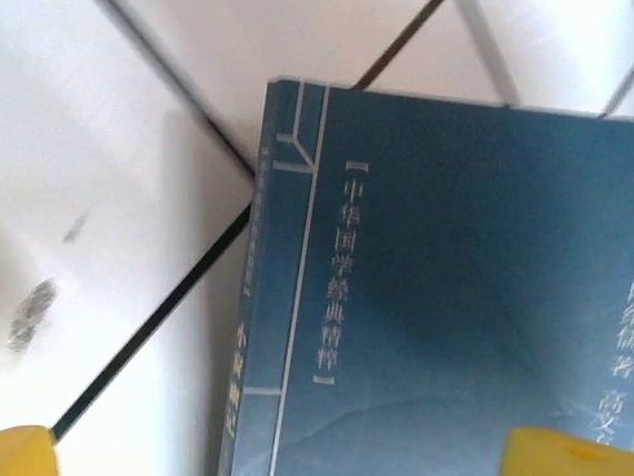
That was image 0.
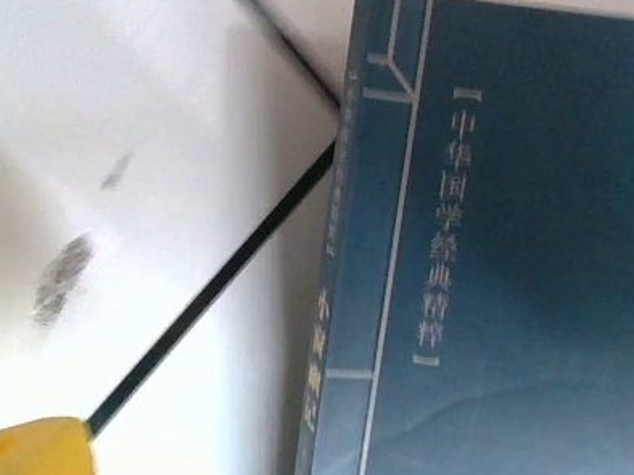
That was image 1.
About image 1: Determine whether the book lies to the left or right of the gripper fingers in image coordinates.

right

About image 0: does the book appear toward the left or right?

right

